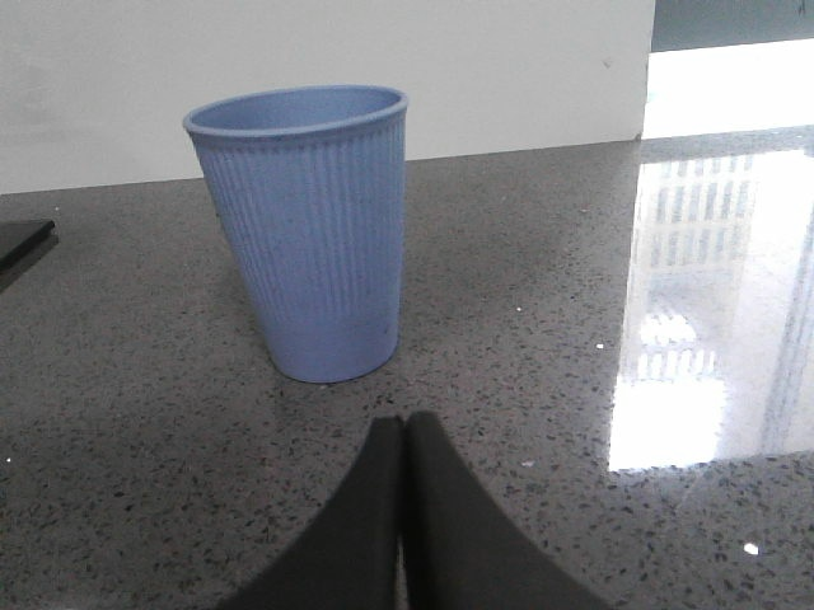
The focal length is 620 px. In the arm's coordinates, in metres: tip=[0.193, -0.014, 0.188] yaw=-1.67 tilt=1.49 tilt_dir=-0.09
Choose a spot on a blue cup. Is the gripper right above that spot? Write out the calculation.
Blue cup: at (312, 229)
Spot straight below the gripper: below the picture
Error right in the picture: about -0.033 m
Error up in the picture: about 0.115 m
Picture right, in the arm's axes = (cos(yaw), sin(yaw)) = (cos(-1.67), sin(-1.67)) = (-0.099, -0.995)
Picture up, in the arm's axes = (-sin(yaw), cos(yaw)) = (0.995, -0.099)
Move = error right * picture right + error up * picture up = -0.033 * (-0.099, -0.995) + 0.115 * (0.995, -0.099) = (0.118, 0.021) m
Goal = tip + move = (0.193, -0.014) + (0.118, 0.021) = (0.311, 0.007) m
Distance to move = sqrt(0.118^2 + 0.021^2) = 0.120 m
Lined up (within 0.02 m)? 0.120 >= 0.02, so no
